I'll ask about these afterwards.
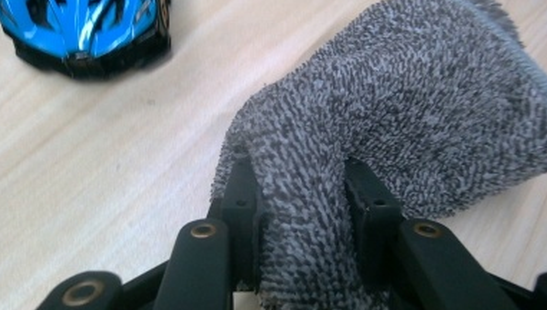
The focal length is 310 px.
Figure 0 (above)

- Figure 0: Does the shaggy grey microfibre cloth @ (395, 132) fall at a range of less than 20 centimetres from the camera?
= Yes
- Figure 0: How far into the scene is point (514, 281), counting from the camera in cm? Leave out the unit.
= 12.9
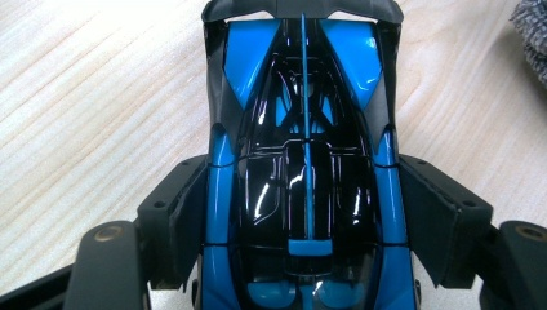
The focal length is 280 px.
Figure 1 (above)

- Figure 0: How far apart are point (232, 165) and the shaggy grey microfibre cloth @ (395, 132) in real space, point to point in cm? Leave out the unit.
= 5.2
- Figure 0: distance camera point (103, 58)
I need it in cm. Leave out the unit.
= 12.9
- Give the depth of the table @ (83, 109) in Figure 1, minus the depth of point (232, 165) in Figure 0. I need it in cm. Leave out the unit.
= 2.8
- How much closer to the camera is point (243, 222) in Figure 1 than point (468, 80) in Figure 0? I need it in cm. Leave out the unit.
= 2.0
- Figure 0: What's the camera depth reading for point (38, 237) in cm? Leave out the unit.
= 11.5
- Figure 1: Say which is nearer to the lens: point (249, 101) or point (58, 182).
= point (249, 101)
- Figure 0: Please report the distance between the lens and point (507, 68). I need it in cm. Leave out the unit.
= 10.0
